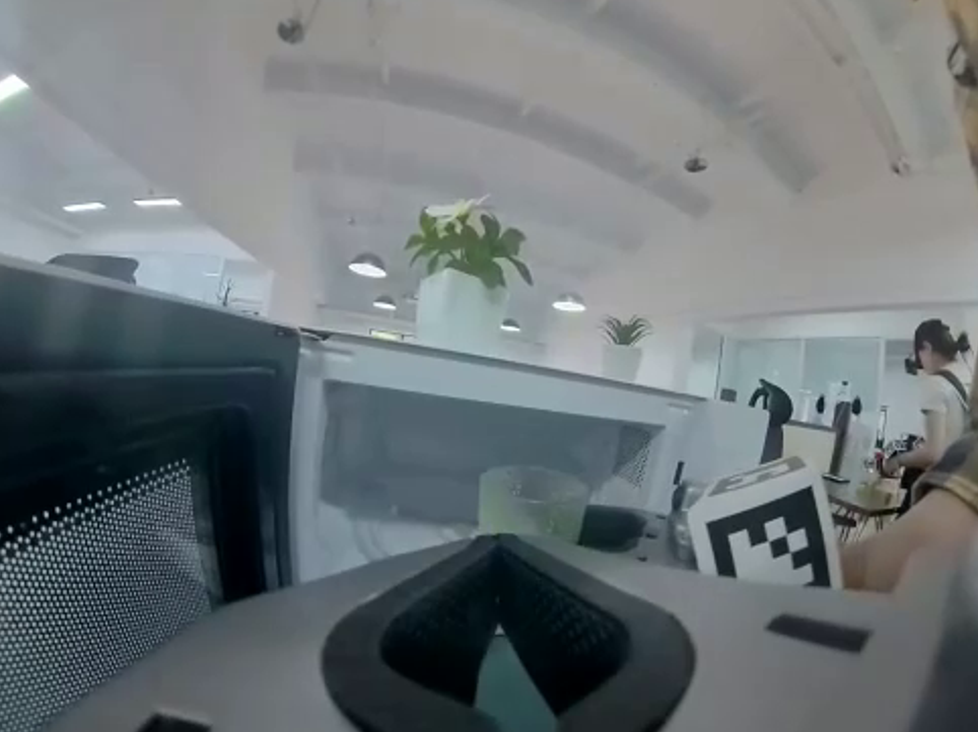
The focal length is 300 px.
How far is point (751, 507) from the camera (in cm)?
10.5
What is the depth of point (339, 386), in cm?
19.4
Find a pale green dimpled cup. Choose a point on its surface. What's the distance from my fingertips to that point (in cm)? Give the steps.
Where the fingertips would meet: pixel (511, 518), depth ≈ 11.0 cm
Pale green dimpled cup: pixel (520, 499), depth ≈ 17.7 cm
Ahead = object depth − fingertip depth = 17.7 − 11.0 = 6.7 cm
Right of the fingertips ≈ 1.0 cm
Down from the fingertips ≈ 2.1 cm
Total distance = √(ahead² + right² + down²) = √(6.7² + 1.0² + 2.1²) = 7.1 cm
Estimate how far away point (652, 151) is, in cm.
263.1
